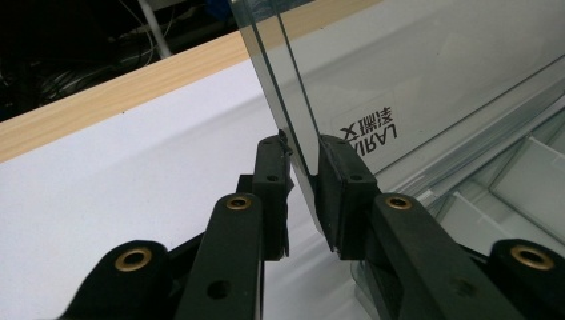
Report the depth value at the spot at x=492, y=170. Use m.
It's about 0.147 metres away.
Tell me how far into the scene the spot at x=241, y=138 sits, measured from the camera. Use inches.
8.0 inches or so.
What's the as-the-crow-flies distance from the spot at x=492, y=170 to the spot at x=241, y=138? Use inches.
Approximately 5.8 inches.
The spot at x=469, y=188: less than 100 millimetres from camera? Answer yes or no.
No
